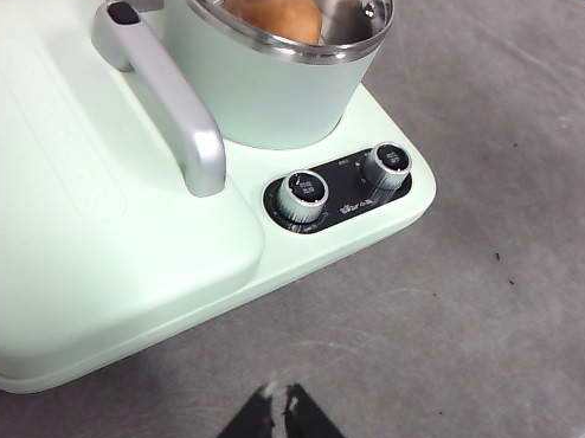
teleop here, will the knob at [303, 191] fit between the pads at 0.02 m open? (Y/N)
N
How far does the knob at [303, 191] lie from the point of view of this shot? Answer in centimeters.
Estimated at 36.7 cm.
